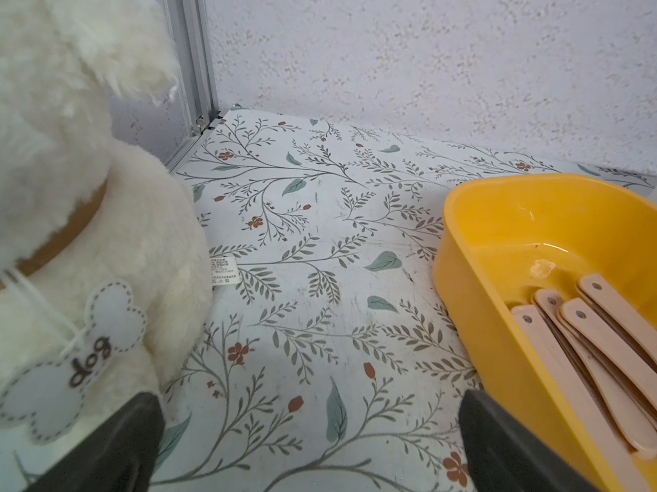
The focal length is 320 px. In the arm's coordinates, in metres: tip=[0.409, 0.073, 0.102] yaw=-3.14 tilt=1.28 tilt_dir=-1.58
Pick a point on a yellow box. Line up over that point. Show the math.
Yellow box: at (566, 219)
Spot straight below the gripper: (313, 482)
Offset right in the image ~ 0.204 m
Offset up in the image ~ 0.160 m
Image right, in the arm's axes = (cos(yaw), sin(yaw)) = (cos(-3.14), sin(-3.14)) = (-1.000, -0.002)
Image up, in the arm's axes = (-sin(yaw), cos(yaw)) = (0.002, -1.000)
Move = offset right * image right + offset up * image up = 0.204 * (-1.000, -0.002) + 0.160 * (0.002, -1.000) = (-0.204, -0.160) m
Target = tip + move = (0.409, 0.073) + (-0.204, -0.160) = (0.205, -0.087) m
Distance to move = sqrt((-0.204)**2 + (-0.160)**2) = 0.259 m
Lined up before the move (within 0.02 m)? 0.259 >= 0.02, so no
